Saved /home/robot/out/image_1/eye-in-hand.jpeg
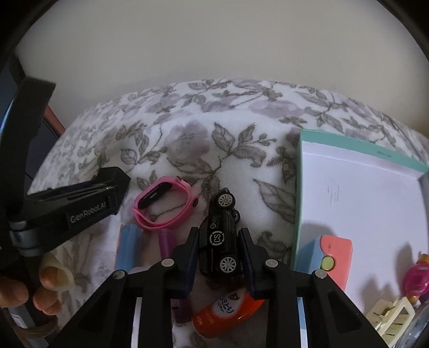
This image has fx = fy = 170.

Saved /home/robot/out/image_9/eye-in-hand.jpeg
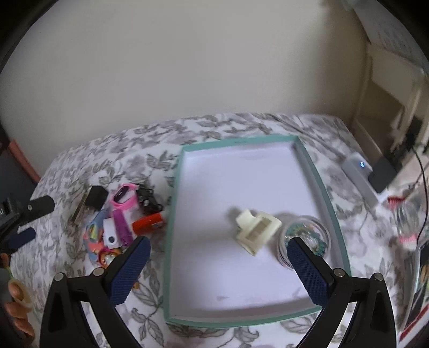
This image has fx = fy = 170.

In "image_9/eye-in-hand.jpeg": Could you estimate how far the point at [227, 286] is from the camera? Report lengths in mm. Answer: It's roughly 177 mm from the lens.
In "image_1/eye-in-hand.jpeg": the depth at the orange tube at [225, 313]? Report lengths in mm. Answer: I'd estimate 84 mm.
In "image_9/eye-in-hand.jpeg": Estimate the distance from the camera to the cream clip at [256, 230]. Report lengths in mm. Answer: It's roughly 192 mm from the lens.
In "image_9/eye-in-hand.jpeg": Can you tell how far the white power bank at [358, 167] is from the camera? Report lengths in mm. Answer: I'd say 220 mm.
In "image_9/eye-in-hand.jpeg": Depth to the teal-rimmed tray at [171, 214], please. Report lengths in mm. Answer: It's roughly 222 mm from the lens.
